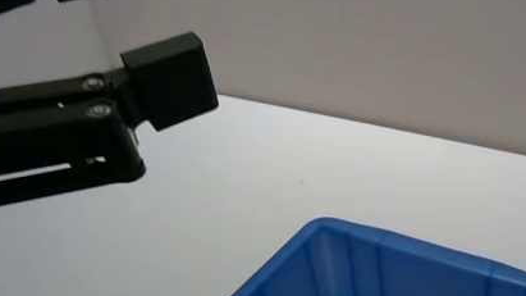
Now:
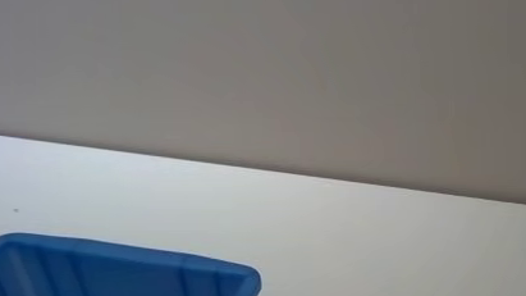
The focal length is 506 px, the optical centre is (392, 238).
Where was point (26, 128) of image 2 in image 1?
[304, 101]
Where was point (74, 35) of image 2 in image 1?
[361, 12]
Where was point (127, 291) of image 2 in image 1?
[424, 289]
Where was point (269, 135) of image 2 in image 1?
out of view
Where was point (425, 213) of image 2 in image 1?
out of view
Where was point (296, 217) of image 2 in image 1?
out of view
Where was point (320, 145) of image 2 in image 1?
out of view
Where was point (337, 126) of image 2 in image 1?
out of view
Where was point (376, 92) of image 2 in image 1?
out of view
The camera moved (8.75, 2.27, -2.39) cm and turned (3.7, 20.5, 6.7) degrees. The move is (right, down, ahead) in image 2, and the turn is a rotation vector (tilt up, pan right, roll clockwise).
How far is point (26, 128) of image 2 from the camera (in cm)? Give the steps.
Match in image 1: (304, 101)
Lens distortion: too large to triangulate
Depth by eye ≈ 60.3 cm
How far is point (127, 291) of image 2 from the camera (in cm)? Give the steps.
Match in image 1: (424, 289)
Lens distortion: small
Corrected for the turn = (424, 289) rotated by (-3.7, -20.5, -6.7) degrees = (247, 332)
Shift in x = 247 - 127 = 120 px
Pixels from centre = 247 - 392 = -145 px
Depth = (focal length × move right - pixels from centre × move ahead) / shift = (506 × 8.75 - (-145) × (-2.39)) / 120 = (4427.5 - 346.55) / 120 = 4080.95 / 120 = 34.0 cm
